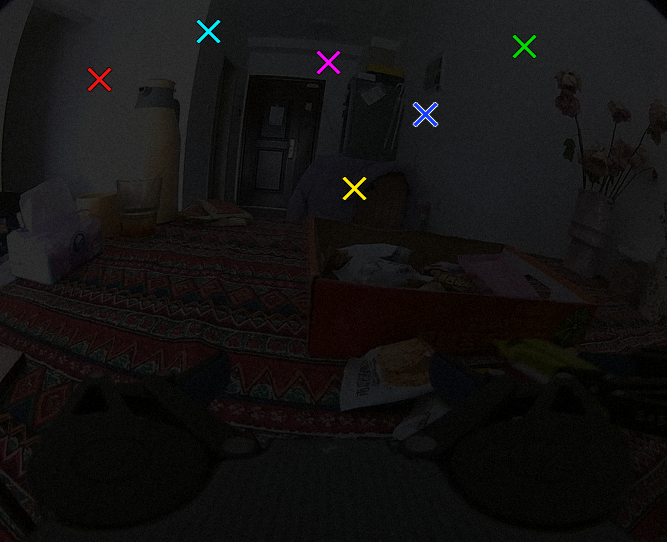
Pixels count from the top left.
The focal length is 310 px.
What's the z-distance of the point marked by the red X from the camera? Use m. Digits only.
1.91
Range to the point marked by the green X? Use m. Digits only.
0.95
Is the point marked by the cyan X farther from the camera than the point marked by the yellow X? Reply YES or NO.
YES.
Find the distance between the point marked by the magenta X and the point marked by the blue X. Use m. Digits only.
2.71
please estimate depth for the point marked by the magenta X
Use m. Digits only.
3.94
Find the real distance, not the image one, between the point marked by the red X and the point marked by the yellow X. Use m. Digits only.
2.89
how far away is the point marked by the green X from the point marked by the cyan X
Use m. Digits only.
2.65
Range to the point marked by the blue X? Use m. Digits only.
2.25
